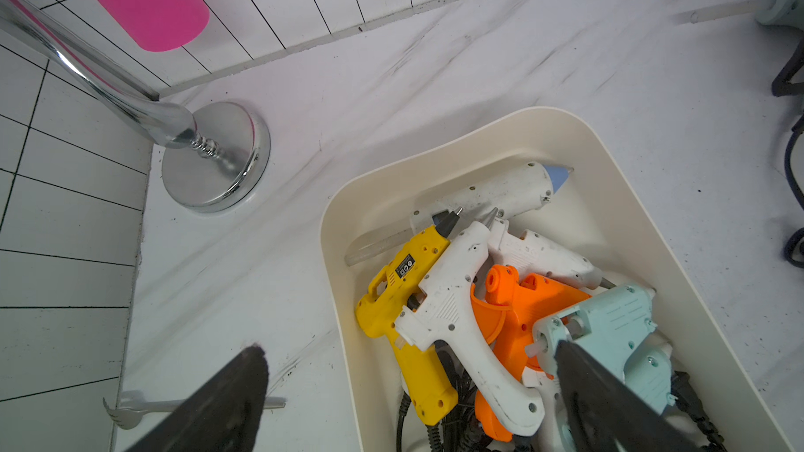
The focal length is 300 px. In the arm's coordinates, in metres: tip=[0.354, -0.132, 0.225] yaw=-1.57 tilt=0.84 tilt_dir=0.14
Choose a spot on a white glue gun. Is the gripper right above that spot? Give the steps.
White glue gun: at (442, 318)
Where the gripper would land: (427, 330)
Error right in the image ≈ 0.011 m
Error up in the image ≈ 0.008 m
Image right, in the arm's axes = (cos(yaw), sin(yaw)) = (cos(-1.57), sin(-1.57)) = (0.001, -1.000)
Image up, in the arm's axes = (-sin(yaw), cos(yaw)) = (1.000, 0.001)
Move = error right · image right + error up · image up = 0.011 · (0.001, -1.000) + 0.008 · (1.000, 0.001) = (0.008, -0.011) m
Goal = tip + move = (0.354, -0.132) + (0.008, -0.011) = (0.362, -0.143) m
Distance to move = √(0.008² + (-0.011)²) = 0.014 m
Lined up (within 0.02 m)? 0.014 < 0.02, so yes
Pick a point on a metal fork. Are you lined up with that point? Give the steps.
Metal fork: at (125, 416)
Where the gripper would land: (427, 330)
Error right in the image ≈ -0.328 m
Error up in the image ≈ -0.085 m
Image right, in the arm's axes = (cos(yaw), sin(yaw)) = (cos(-1.57), sin(-1.57)) = (0.001, -1.000)
Image up, in the arm's axes = (-sin(yaw), cos(yaw)) = (1.000, 0.001)
Move = error right · image right + error up · image up = -0.328 · (0.001, -1.000) + (-0.085) · (1.000, 0.001) = (-0.085, 0.328) m
Goal = tip + move = (0.354, -0.132) + (-0.085, 0.328) = (0.269, 0.196) m
Distance to move = √((-0.085)² + 0.328²) = 0.339 m
Lined up (within 0.02 m)? 0.339 ≥ 0.02, so no
